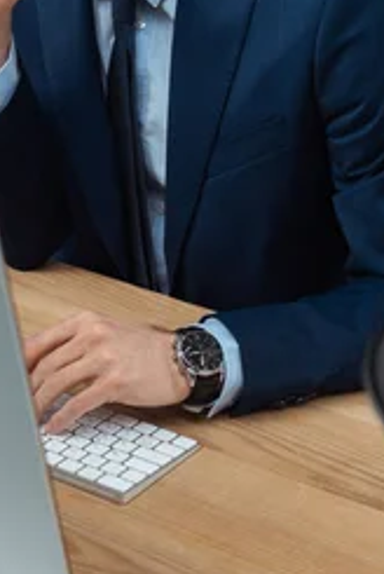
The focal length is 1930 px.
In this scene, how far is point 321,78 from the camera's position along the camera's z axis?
1842 millimetres

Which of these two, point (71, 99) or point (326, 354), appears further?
point (71, 99)

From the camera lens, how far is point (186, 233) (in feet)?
6.39

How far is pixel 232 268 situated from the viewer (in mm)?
1966

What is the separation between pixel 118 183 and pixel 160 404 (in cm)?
46

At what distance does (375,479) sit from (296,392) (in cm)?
12

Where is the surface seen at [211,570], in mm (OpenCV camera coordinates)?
(14, 200, 1365)

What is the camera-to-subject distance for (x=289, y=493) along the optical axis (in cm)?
147

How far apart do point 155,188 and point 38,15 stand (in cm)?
21

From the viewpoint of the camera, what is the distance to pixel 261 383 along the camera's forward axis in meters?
1.56

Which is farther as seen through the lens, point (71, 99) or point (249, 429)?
point (71, 99)

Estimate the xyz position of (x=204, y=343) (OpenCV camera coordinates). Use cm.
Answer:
(1, 5, 156)

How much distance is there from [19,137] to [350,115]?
0.32 m

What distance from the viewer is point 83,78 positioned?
1.91m

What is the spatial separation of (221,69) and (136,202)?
0.57ft

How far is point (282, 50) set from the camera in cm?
184

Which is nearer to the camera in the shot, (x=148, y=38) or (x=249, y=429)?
(x=249, y=429)

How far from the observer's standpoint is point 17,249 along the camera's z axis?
1.83 m

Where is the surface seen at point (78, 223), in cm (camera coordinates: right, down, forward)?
(-12, -6, 195)

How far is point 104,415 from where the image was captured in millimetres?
1564

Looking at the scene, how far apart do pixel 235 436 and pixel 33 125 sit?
48 centimetres
